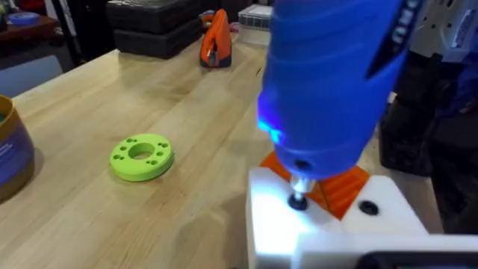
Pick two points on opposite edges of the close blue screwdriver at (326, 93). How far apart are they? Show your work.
True size ≈ 4.0 cm
Endpoints: (263, 83), (384, 103)
Apparent size = √((384 − 263)² + (103 − 83)²) = 123 px
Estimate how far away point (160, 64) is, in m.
0.701
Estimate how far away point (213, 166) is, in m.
0.409
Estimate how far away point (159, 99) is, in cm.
56.0
